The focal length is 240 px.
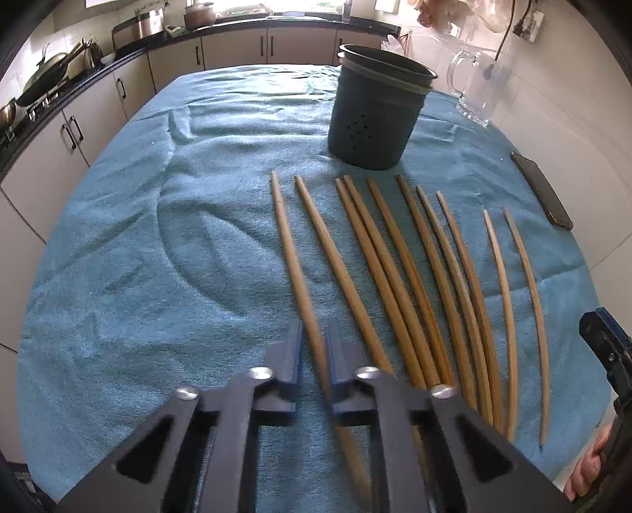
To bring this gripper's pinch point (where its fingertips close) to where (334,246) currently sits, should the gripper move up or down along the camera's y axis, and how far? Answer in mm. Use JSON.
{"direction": "up", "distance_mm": 46}

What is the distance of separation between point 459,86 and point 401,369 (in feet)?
1.81

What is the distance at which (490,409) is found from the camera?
4.01 inches

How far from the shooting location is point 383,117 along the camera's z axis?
158mm

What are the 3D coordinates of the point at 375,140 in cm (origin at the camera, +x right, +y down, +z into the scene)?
(5.0, -10.1, 17.8)

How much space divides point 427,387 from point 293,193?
162 mm

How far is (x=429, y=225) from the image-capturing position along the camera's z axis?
180 mm

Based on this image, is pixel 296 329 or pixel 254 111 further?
pixel 254 111

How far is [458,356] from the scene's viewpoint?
124mm

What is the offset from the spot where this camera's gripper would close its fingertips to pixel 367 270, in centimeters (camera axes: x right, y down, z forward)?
(3.4, -3.0, 2.2)

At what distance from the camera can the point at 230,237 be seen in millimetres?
155

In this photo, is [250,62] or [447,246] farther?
[250,62]

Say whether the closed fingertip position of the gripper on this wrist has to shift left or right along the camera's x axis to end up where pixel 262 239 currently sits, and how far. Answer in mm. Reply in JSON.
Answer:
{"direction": "left", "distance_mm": 34}

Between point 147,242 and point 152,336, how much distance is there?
70 millimetres

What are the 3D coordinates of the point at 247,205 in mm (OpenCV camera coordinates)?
(-49, -42, 169)

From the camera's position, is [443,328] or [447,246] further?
[447,246]

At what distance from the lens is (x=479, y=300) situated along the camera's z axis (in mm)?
143

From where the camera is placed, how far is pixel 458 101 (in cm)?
35.9

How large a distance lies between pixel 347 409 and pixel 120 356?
134mm

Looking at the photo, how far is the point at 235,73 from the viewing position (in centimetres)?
34.1

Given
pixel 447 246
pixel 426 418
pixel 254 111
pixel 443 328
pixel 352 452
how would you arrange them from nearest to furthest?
pixel 426 418, pixel 352 452, pixel 443 328, pixel 447 246, pixel 254 111

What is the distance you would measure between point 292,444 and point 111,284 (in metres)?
0.15

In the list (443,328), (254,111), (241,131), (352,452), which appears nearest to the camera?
(352,452)

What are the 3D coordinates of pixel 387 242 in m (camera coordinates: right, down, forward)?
(0.052, -0.015, 0.166)

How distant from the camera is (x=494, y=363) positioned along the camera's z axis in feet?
0.39

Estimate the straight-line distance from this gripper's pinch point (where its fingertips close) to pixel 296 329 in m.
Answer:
0.02

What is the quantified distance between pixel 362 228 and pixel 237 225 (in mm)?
86
